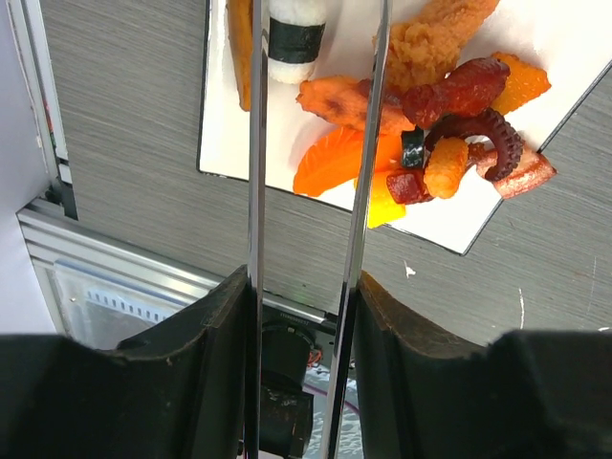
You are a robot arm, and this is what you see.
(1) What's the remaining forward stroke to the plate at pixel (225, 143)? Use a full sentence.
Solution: The axial distance from the jaws to the plate at pixel (225, 143) is 13.0 cm.
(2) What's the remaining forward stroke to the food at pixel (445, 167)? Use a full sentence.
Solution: The axial distance from the jaws to the food at pixel (445, 167) is 7.1 cm.
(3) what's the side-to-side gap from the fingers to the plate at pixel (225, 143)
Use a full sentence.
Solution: The left-right offset of the plate at pixel (225, 143) with respect to the end effector is 5.5 cm to the left.
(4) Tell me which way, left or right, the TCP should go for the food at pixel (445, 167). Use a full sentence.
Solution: Compared with the jaws, the food at pixel (445, 167) is off to the right.
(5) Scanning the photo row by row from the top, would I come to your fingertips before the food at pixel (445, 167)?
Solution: No.
